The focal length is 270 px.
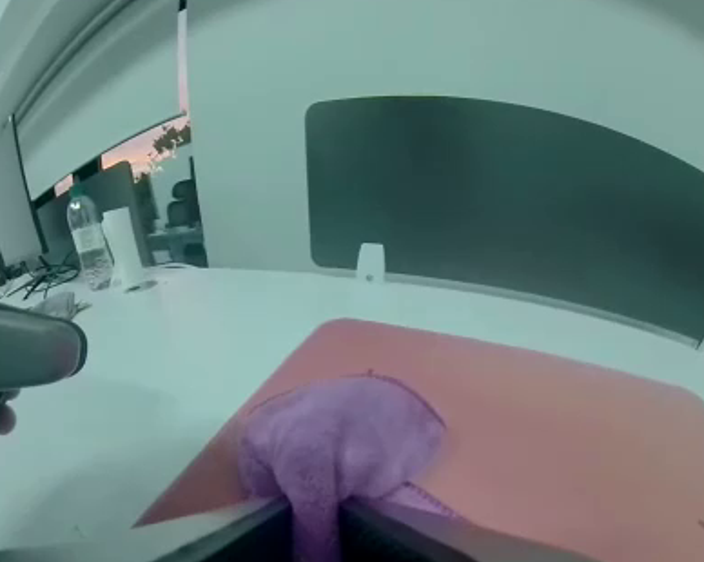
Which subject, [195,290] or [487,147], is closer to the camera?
[487,147]

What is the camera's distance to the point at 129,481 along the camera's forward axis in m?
0.094

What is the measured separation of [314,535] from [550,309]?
417 millimetres

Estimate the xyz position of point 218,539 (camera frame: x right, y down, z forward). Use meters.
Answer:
(-0.036, 0.068, 0.047)

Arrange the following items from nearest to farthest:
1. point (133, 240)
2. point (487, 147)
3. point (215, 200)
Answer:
point (487, 147) → point (133, 240) → point (215, 200)

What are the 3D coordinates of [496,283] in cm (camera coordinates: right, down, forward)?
(19.9, -0.3, 36.9)

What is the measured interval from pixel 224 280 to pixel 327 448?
41.3cm

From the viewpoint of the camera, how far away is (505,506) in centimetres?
9.6

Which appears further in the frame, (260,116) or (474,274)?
(260,116)

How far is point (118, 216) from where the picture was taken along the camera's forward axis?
43.7cm

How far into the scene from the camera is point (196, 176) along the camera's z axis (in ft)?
2.472

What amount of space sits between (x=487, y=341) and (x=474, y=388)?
82 mm

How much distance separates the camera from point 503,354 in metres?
0.230

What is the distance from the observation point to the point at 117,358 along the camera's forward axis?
0.213 m

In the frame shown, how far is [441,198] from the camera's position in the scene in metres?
0.358

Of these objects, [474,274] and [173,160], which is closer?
[474,274]

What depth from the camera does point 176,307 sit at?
335 millimetres

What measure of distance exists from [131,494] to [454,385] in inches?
8.68

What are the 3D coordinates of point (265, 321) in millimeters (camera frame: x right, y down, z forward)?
(-93, 42, 287)

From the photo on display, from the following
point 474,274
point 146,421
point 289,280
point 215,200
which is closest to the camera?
point 146,421

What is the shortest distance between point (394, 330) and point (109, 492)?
25.7cm

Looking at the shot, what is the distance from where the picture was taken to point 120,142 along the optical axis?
794 mm

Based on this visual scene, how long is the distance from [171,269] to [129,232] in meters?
0.120
